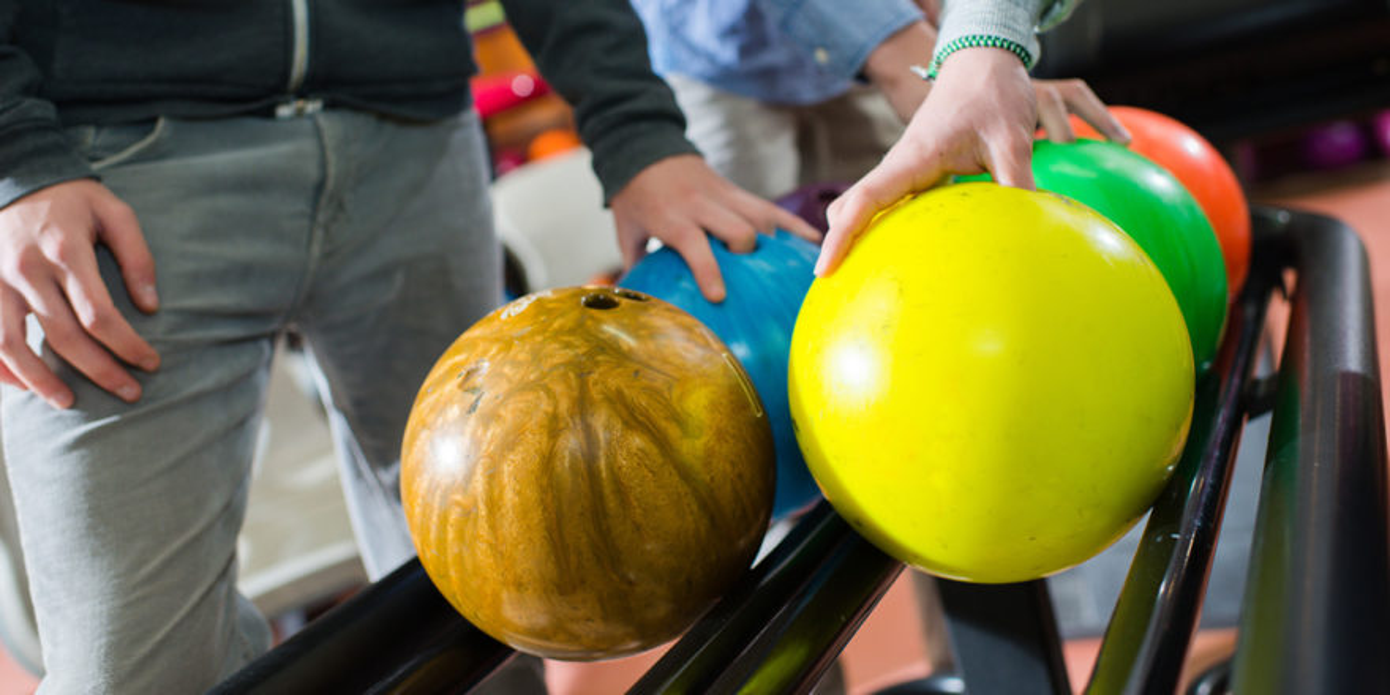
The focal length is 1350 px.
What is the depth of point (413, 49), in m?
1.14
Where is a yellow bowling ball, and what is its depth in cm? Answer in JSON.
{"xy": [991, 383], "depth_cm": 67.5}
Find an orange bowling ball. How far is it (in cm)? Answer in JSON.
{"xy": [588, 471], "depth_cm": 70.1}
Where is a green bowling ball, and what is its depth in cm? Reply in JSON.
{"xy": [1145, 225], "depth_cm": 89.8}
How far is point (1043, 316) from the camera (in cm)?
68.1
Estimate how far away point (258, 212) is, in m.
1.04
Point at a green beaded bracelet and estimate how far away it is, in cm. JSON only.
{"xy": [976, 45], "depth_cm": 85.4}
